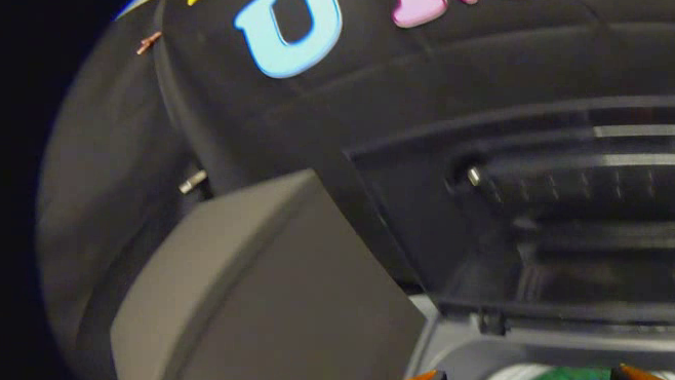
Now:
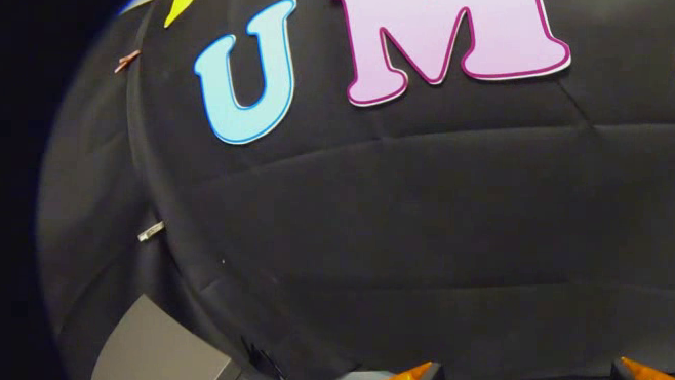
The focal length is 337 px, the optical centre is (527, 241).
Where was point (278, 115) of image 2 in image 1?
[329, 43]
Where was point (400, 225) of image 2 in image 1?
[446, 122]
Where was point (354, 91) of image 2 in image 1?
[399, 15]
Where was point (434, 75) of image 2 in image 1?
out of view
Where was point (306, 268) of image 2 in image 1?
[355, 181]
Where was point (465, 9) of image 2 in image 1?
out of view
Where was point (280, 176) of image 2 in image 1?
[330, 96]
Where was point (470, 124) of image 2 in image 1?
[503, 30]
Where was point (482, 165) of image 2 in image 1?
[517, 62]
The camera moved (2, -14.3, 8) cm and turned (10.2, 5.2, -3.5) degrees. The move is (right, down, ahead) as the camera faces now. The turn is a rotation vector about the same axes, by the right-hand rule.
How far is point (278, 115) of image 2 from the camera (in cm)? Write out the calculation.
In image 1: (329, 43)
Lens distortion: too large to triangulate
Depth by eye ≈ 45.2 cm
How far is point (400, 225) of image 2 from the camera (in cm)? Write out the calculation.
In image 1: (446, 122)
Lens distortion: too large to triangulate
Depth by eye ≈ 58.7 cm
